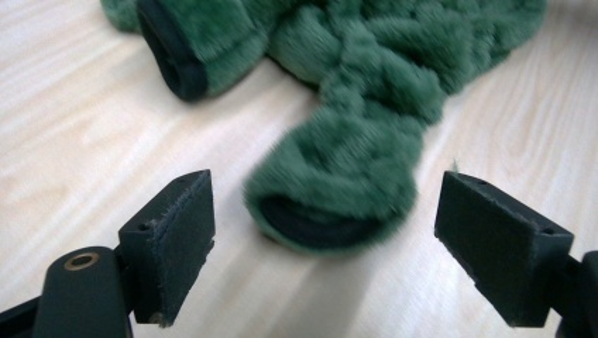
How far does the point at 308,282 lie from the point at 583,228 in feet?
0.458

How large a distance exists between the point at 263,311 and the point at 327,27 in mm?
136

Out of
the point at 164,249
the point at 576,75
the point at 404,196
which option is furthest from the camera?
the point at 576,75

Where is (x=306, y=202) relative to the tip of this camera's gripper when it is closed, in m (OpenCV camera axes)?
(-0.007, 0.005, 0.003)

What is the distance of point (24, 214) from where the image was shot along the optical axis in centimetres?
12.6

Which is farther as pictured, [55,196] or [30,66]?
[30,66]

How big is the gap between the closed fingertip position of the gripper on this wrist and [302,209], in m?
0.013

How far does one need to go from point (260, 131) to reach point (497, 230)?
0.378 feet

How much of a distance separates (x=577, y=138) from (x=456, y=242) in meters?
0.159

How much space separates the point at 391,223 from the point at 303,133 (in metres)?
0.051

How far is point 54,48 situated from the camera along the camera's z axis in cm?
16.9

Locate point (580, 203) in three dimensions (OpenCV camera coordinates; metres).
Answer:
(0.145, 0.018, 0.157)

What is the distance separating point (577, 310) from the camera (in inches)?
2.23

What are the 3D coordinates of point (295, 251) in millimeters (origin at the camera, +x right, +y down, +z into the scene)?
(-2, 35, 130)

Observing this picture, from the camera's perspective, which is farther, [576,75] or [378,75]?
[576,75]

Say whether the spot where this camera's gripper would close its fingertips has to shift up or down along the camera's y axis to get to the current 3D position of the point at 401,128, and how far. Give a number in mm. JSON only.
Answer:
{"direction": "up", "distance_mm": 26}

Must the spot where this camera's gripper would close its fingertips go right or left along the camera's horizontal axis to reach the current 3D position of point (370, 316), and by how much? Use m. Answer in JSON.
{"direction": "right", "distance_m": 0.019}

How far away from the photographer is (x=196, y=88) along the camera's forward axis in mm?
143

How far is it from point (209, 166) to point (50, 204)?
67 millimetres

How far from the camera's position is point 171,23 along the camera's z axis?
0.134 meters

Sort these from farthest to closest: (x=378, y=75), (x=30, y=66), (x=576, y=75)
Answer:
1. (x=576, y=75)
2. (x=30, y=66)
3. (x=378, y=75)

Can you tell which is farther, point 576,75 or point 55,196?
point 576,75

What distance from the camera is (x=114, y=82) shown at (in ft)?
0.533

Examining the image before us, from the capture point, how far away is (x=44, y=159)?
13.8cm

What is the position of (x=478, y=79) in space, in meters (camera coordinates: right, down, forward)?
(0.115, -0.057, 0.194)

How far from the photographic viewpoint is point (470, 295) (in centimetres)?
12.9

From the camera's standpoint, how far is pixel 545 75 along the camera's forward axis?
0.202 m
